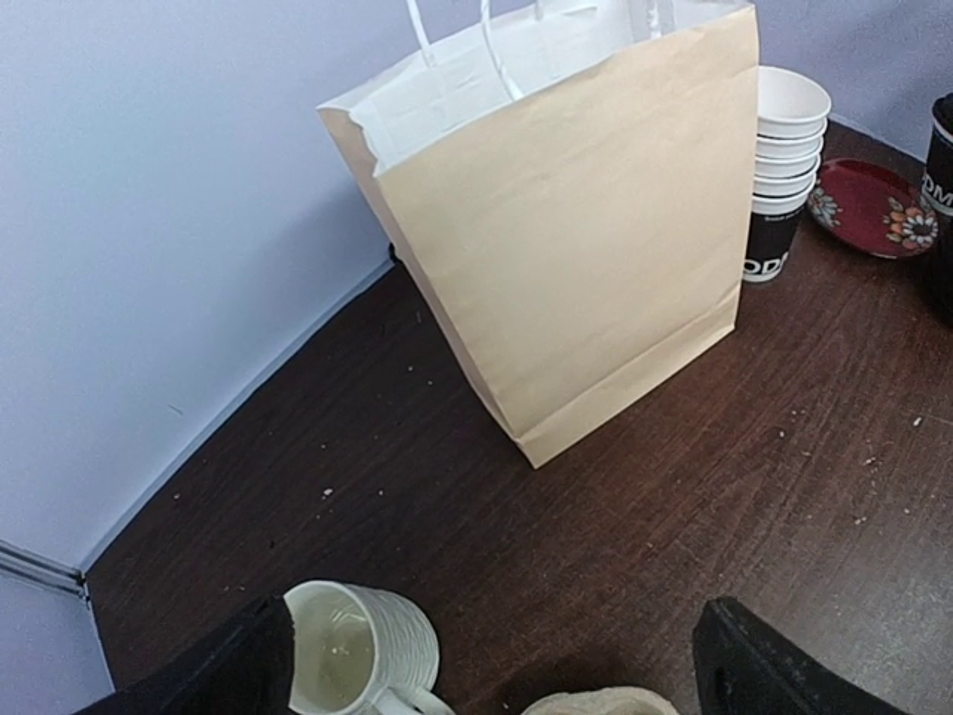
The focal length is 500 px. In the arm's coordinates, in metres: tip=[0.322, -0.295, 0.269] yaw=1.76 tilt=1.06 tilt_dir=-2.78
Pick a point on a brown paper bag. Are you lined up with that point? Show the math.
Brown paper bag: pixel (563, 222)
Spot straight below the gripper: (600, 661)
Offset right in the picture ≈ 0.020 m (measured in the arm's xy plane; from this camera angle, the point appears left of the landing spot)
Offset up in the picture ≈ 0.172 m
Picture right, in the arm's axes = (cos(yaw), sin(yaw)) = (cos(1.76), sin(1.76)) = (-0.188, 0.982)
Picture up, in the arm's axes = (-sin(yaw), cos(yaw)) = (-0.982, -0.188)
Move = offset right × picture right + offset up × picture up = 0.020 × (-0.188, 0.982) + 0.172 × (-0.982, -0.188) = (-0.173, -0.013) m
Target = tip + move = (0.322, -0.295) + (-0.173, -0.013) = (0.149, -0.308) m
Length of the move = √((-0.173)² + (-0.013)²) = 0.173 m
Lined up (within 0.02 m)? 0.173 ≥ 0.02, so no
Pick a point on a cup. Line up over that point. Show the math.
Cup: pixel (776, 216)
Spot straight below the gripper: (600, 661)
Offset right in the picture ≈ 0.181 m
Offset up in the picture ≈ 0.282 m
Picture right, in the arm's axes = (cos(yaw), sin(yaw)) = (cos(1.76), sin(1.76)) = (-0.188, 0.982)
Picture up, in the arm's axes = (-sin(yaw), cos(yaw)) = (-0.982, -0.188)
Move = offset right × picture right + offset up × picture up = 0.181 × (-0.188, 0.982) + 0.282 × (-0.982, -0.188) = (-0.311, 0.125) m
Target = tip + move = (0.322, -0.295) + (-0.311, 0.125) = (0.011, -0.170) m
Length of the move = √((-0.311)² + 0.125²) = 0.335 m
Lined up before moving (within 0.02 m)? 0.335 ≥ 0.02, so no
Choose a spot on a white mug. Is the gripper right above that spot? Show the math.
White mug: pixel (359, 662)
Spot straight below the gripper: (600, 661)
Offset right in the picture ≈ -0.176 m
Offset up in the picture ≈ -0.003 m
Picture right, in the arm's axes = (cos(yaw), sin(yaw)) = (cos(1.76), sin(1.76)) = (-0.188, 0.982)
Picture up, in the arm's axes = (-sin(yaw), cos(yaw)) = (-0.982, -0.188)
Move = offset right × picture right + offset up × picture up = -0.176 × (-0.188, 0.982) + (-0.003) × (-0.982, -0.188) = (0.036, -0.172) m
Target = tip + move = (0.322, -0.295) + (0.036, -0.172) = (0.358, -0.467) m
Length of the move = √(0.036² + (-0.172)²) = 0.176 m
Lined up (within 0.02 m)? 0.176 ≥ 0.02, so no
